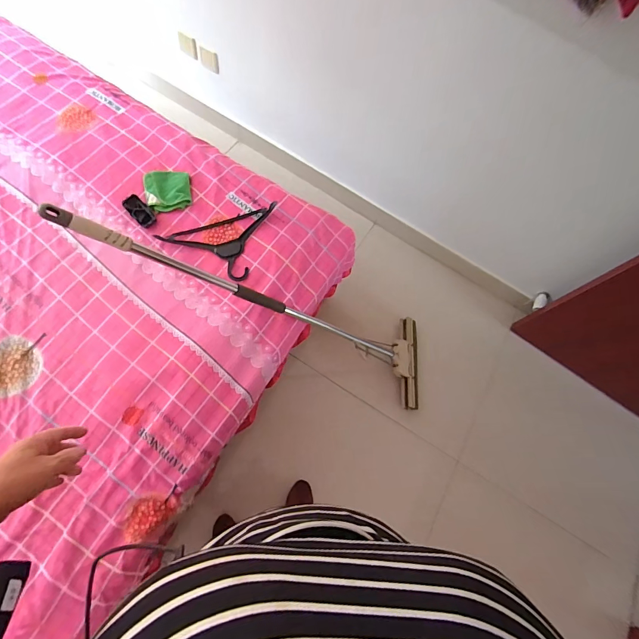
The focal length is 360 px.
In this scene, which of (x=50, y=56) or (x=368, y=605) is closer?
(x=368, y=605)

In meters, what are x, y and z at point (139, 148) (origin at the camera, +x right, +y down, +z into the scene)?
(-0.593, -0.562, 1.194)

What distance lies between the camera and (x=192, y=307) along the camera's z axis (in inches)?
39.94

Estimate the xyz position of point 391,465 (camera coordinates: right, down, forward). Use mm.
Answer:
(306, 621, 1548)

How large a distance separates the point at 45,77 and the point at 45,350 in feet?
3.380

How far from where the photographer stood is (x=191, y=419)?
36.03 inches

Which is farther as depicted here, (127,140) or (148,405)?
(127,140)

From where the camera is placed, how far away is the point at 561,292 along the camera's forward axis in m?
1.654

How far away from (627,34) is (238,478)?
2153 millimetres

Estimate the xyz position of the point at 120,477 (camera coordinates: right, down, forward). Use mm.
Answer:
(-466, 368, 848)

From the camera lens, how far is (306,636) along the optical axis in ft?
0.655

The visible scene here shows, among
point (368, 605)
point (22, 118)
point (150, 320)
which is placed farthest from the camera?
point (22, 118)

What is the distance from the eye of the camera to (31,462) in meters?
0.407

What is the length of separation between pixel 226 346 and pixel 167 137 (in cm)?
77.8

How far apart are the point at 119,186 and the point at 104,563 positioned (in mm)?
1020

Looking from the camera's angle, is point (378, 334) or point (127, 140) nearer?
point (127, 140)

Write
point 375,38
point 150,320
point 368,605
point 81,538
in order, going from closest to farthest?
1. point 368,605
2. point 81,538
3. point 150,320
4. point 375,38

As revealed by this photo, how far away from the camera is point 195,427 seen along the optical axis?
3.011 ft

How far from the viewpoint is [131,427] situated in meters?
0.887

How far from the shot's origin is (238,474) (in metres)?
1.718

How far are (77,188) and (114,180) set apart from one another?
10.6 centimetres

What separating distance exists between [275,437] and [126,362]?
923 mm

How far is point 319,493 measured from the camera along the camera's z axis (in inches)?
64.35
